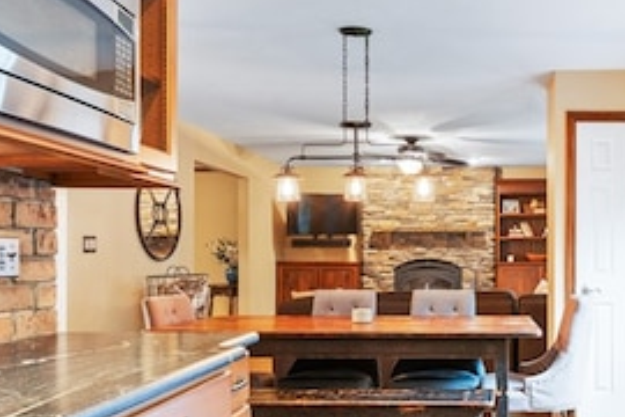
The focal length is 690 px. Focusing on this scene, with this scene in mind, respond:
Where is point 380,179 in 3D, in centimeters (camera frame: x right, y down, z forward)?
(102, -40, 994)

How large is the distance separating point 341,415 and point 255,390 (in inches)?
21.4

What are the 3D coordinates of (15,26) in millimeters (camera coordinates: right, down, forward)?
(-533, -334, 1502)

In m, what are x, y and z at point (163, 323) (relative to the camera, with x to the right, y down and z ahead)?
(-0.77, 0.64, 4.02)

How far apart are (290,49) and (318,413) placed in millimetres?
2318

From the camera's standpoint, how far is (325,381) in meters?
3.64

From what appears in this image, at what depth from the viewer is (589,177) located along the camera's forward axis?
436 cm

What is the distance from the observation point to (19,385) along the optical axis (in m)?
1.37

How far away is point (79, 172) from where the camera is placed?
2.17 m

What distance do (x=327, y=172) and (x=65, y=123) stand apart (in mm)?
8461

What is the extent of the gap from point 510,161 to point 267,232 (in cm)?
341

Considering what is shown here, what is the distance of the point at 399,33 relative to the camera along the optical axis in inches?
157

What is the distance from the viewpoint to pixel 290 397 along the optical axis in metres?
3.38

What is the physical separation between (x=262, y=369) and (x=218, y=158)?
2.46 metres

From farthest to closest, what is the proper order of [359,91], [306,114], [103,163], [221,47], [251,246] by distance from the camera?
1. [251,246]
2. [306,114]
3. [359,91]
4. [221,47]
5. [103,163]

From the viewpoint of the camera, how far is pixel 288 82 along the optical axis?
5.36 metres

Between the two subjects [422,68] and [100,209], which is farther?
[100,209]

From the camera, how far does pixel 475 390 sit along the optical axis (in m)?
3.31

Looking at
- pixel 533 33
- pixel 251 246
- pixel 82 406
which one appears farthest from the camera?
pixel 251 246

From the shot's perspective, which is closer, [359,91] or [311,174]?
[359,91]

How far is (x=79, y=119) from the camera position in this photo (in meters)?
1.68

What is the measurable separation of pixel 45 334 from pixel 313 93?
3733 mm

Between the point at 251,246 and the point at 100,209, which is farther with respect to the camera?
the point at 251,246
